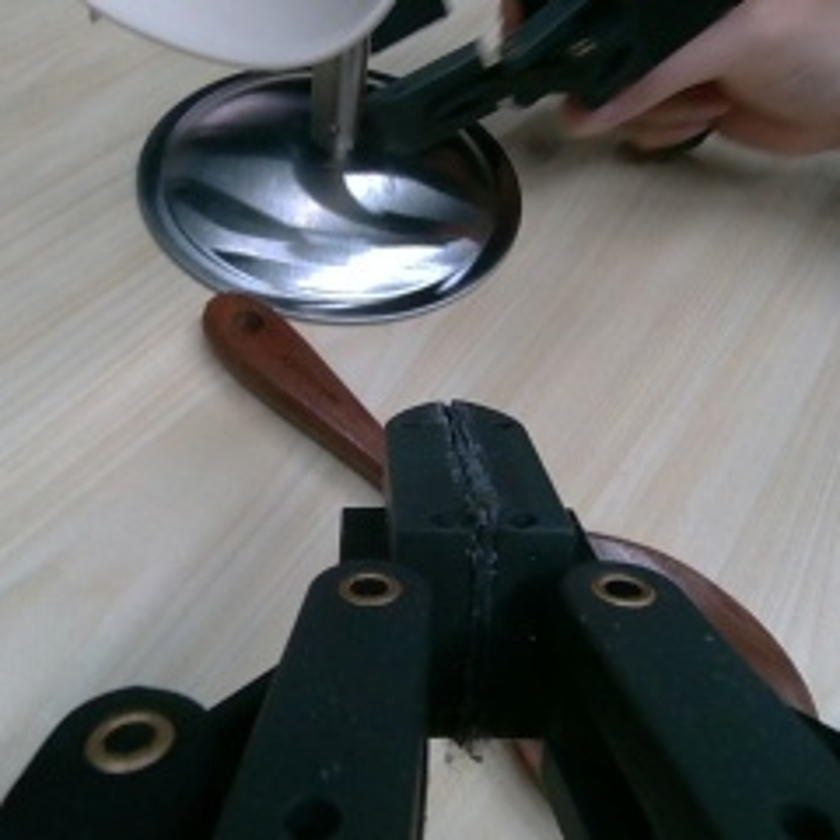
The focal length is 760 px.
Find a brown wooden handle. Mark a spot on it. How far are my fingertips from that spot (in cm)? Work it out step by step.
Where the fingertips would meet: at (446, 470), depth: about 11.4 cm
Brown wooden handle: at (264, 351), depth: about 23.3 cm
Forward = object depth - fingertip depth = 23.3 - 11.4 = 11.9 cm
Right of the fingertips: about -4.6 cm
Down from the fingertips: about -2.8 cm
Distance = sqrt(forward^2 + right^2 + down^2) = sqrt(11.9^2 + (-4.6)^2 + (-2.8)^2) = 13.1 cm
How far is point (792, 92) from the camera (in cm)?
26.3
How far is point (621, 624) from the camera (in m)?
0.068
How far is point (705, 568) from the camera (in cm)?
22.6
